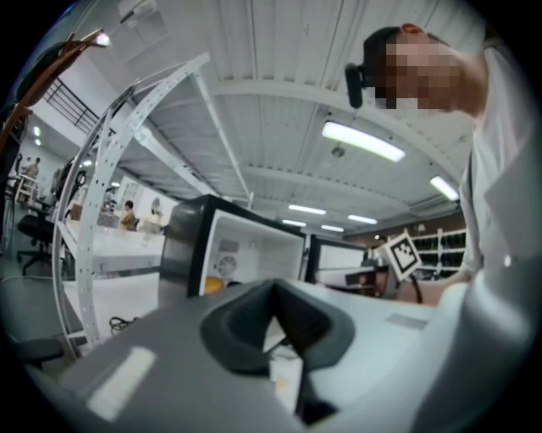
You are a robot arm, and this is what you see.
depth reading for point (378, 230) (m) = 4.3
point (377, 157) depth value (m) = 1.8
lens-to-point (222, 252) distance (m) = 0.4
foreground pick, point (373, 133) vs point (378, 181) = point (373, 133)
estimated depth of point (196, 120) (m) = 0.6
